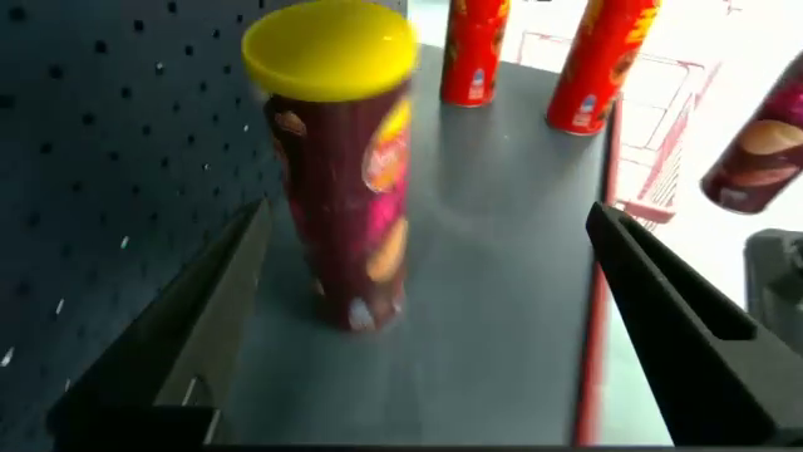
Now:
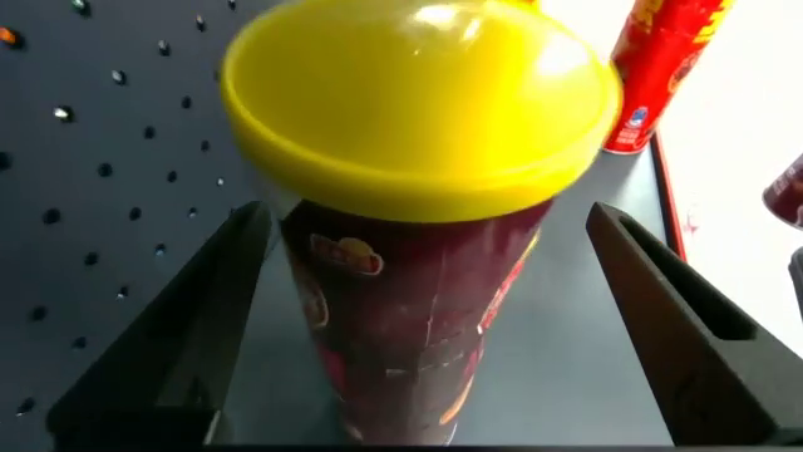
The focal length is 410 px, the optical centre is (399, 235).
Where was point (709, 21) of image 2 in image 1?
[635, 26]
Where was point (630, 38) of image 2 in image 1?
[581, 38]
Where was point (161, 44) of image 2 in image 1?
[213, 30]
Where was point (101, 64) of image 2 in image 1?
[178, 41]
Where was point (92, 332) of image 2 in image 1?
[160, 211]
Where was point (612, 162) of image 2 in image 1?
[570, 142]
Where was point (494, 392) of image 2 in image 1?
[433, 293]
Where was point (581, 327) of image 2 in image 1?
[508, 256]
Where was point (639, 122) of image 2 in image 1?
[589, 108]
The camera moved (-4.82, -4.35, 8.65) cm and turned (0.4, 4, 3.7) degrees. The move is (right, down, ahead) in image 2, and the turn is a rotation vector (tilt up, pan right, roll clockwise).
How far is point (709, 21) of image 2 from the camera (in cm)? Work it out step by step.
In image 1: (635, 26)
Lens distortion: small
With the camera's turn undone = (635, 26) rotated by (-0.4, -4, -3.7) degrees = (584, 24)
Disparity in x = 584 - 709 = -125 px
Pixels from centre = 584 - 399 = 185 px
Depth = (focal length · move right - pixels from centre · move ahead) / disparity = (410 · (-4.82) - 185 · 8.65) / (-125) = (-1976.2 - 1600.25) / (-125) = -3576.45 / (-125) = 28.6 cm
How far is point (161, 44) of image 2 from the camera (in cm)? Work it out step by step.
In image 1: (213, 30)
Lens distortion: small
With the camera's turn undone = (213, 30) rotated by (-0.4, -4, -3.7) degrees = (165, 40)
Disparity in x = 165 - 161 = 4 px, too small to triangulate
Depth ≈ 17.3 cm
